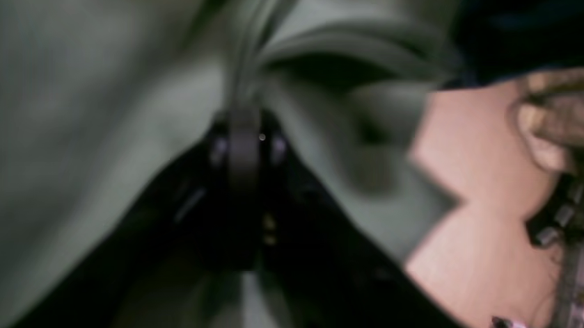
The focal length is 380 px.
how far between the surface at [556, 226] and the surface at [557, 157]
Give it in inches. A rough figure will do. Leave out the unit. 11
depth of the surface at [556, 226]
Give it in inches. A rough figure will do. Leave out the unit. 61
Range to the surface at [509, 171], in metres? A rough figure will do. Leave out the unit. 1.50
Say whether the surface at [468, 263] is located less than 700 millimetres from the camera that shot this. no
